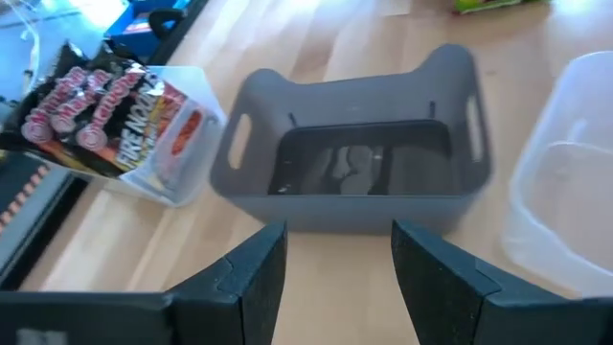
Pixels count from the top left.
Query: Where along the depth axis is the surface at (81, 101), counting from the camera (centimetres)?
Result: 30.8 centimetres.
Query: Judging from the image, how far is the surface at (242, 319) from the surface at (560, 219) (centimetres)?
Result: 26.7 centimetres.
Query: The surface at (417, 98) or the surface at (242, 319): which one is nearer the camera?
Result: The surface at (242, 319).
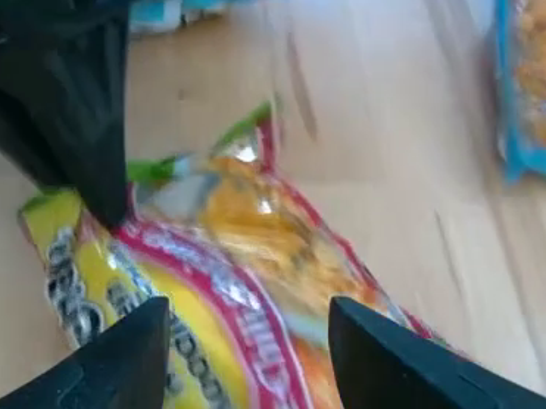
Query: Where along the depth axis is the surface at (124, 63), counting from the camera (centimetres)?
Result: 15.5 centimetres.
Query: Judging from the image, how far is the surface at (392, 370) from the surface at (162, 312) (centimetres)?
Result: 4.4 centimetres.
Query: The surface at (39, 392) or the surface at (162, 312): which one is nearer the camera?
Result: The surface at (39, 392).
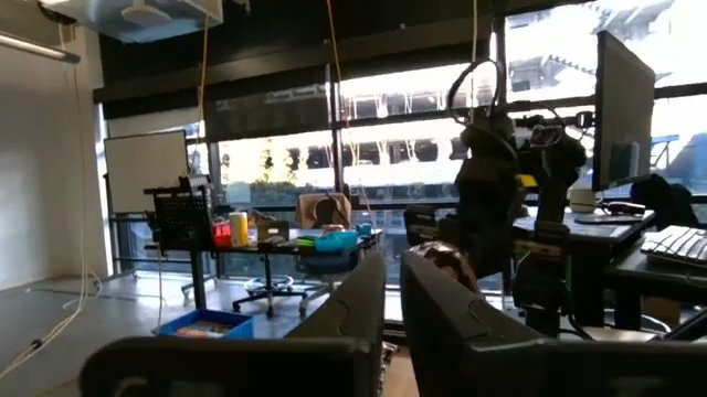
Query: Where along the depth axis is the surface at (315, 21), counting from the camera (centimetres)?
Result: 347.2 centimetres.
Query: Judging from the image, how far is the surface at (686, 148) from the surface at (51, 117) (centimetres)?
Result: 601.5 centimetres.
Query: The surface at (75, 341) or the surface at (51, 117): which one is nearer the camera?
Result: The surface at (75, 341).
